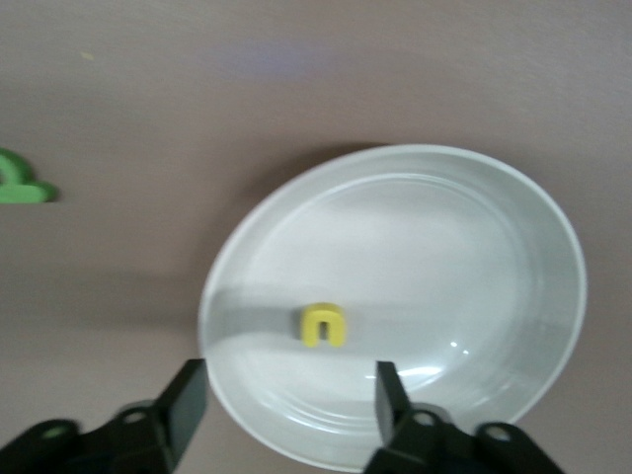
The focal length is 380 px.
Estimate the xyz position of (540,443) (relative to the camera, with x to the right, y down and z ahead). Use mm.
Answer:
(158, 146, 269)

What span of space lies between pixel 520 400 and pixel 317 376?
4.76 inches

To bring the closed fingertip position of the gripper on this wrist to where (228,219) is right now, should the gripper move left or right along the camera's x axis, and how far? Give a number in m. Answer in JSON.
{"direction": "left", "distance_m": 0.034}

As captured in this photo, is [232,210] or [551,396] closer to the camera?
[232,210]

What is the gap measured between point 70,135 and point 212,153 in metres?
0.064

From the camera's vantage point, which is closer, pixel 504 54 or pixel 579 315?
pixel 504 54

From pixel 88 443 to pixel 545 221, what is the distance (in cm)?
20.2

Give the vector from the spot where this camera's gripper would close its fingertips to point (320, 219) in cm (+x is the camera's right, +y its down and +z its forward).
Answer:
(1.2, -6.9, 2.6)

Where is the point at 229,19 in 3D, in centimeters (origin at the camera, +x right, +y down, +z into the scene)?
(-3.7, -9.2, 15.9)

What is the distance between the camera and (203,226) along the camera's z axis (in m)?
0.192

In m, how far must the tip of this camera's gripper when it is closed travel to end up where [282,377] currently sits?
0.065

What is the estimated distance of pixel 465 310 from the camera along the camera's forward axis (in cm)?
21.9

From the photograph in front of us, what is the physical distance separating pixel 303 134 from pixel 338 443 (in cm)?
18.7

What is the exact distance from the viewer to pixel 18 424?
231 mm

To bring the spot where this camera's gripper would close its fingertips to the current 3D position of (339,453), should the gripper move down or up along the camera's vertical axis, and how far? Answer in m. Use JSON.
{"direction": "down", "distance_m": 0.074}

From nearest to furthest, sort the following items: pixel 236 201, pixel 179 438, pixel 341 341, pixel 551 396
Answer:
pixel 179 438, pixel 236 201, pixel 341 341, pixel 551 396

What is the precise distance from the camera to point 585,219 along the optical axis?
20.7cm

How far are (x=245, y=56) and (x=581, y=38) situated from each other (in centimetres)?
15.2

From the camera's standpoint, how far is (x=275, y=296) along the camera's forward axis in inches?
8.04

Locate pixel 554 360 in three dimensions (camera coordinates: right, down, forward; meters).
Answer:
(0.132, 0.069, 0.212)

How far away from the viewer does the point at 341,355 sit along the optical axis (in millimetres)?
224

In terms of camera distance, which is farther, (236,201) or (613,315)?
(613,315)

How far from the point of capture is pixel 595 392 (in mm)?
255

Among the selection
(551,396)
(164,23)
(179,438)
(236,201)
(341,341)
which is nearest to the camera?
(179,438)

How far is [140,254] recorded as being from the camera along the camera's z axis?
0.196 meters

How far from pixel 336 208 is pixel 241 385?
11.4cm

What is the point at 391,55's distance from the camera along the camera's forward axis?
16.9 centimetres
